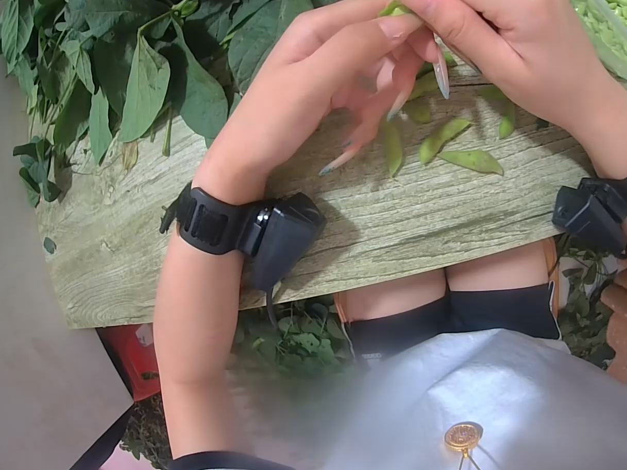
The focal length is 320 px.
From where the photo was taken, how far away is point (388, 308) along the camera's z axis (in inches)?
17.15

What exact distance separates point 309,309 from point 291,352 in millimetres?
186

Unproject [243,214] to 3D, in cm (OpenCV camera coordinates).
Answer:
(-4.5, -1.2, 19.9)

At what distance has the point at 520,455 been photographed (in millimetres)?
158

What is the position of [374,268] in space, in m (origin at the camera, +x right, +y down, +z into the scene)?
(0.045, 0.025, 0.232)

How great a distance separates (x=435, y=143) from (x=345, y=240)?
95 millimetres

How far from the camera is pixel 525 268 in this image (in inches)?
16.39

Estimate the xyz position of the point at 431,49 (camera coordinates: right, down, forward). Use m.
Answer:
(0.054, -0.092, 0.129)

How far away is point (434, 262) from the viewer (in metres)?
0.217

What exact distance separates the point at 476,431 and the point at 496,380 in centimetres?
5.6

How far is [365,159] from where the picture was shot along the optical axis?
0.216 meters

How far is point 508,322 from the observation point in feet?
1.465

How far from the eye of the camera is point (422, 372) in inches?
12.34

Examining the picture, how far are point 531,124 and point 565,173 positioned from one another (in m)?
0.047

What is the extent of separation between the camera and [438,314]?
1.486ft

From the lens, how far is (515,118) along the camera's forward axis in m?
0.179

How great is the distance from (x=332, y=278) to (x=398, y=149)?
108mm
